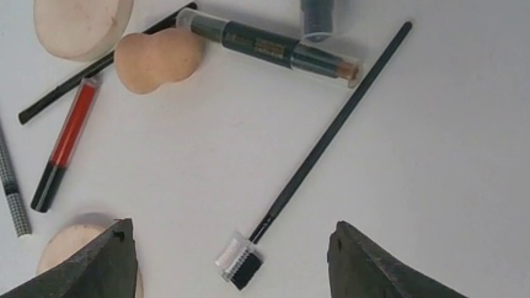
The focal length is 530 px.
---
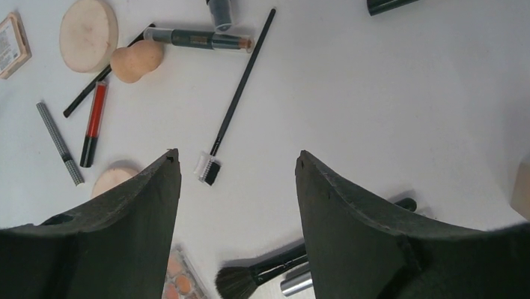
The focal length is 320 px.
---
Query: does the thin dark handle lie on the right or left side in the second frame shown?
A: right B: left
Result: B
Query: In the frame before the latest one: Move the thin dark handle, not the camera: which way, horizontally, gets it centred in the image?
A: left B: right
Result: A
